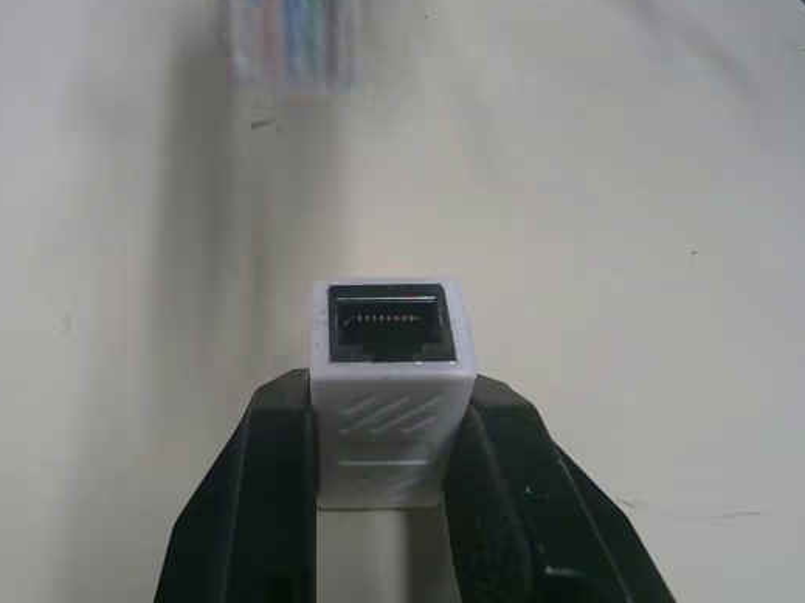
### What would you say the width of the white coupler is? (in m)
0.020 m

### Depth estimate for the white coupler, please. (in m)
0.079 m

